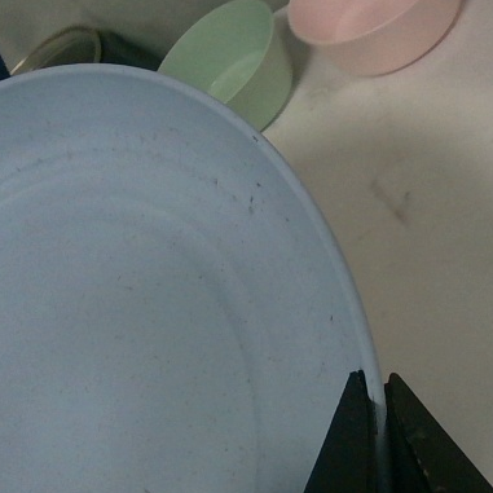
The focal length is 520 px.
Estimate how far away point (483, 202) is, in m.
0.266
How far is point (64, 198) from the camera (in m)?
0.165
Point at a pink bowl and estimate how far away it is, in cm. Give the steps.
Position in the image: (375, 3)
Opposite edges: (287, 13), (458, 13)
Size in the image = 458 - 287 = 171 px
Physical size ≈ 11.4 cm
Depth = focal length · physical size / size in the image = 520 · 11.4 / 171 = 34.7 cm
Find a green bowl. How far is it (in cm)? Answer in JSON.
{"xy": [227, 62], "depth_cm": 42.0}
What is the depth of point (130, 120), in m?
0.148
